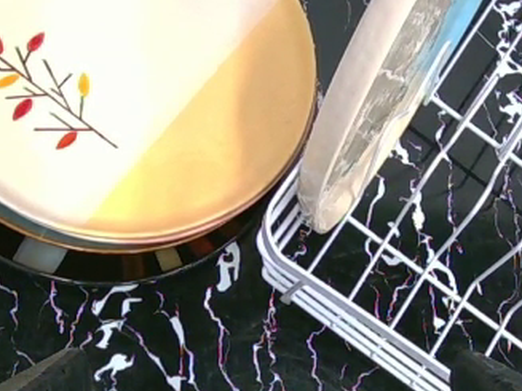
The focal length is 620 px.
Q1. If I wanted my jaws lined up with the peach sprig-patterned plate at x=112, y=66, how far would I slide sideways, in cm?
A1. left: 9.0

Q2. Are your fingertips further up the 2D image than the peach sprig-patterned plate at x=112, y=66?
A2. no

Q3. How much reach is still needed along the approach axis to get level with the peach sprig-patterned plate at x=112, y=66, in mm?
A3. 220

